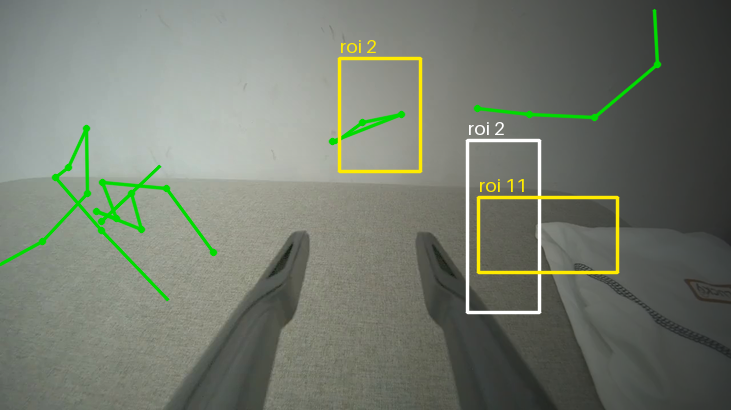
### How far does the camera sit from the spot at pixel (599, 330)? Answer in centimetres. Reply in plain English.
It's about 19.9 cm away.

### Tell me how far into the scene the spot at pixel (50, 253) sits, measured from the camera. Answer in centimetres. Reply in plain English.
The spot at pixel (50, 253) sits about 26.2 cm away.

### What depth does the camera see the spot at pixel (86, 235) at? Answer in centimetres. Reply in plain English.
The camera is 28.8 cm from the spot at pixel (86, 235).

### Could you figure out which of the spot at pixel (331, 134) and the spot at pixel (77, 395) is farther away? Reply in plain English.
The spot at pixel (331, 134) is further.

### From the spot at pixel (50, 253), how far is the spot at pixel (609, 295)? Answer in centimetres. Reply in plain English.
It comes to 49.9 cm.

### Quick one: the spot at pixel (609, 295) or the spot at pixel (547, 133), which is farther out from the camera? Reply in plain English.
It would be the spot at pixel (547, 133).

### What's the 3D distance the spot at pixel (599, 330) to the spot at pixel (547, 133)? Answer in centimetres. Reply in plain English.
My estimate is 40.0 cm.

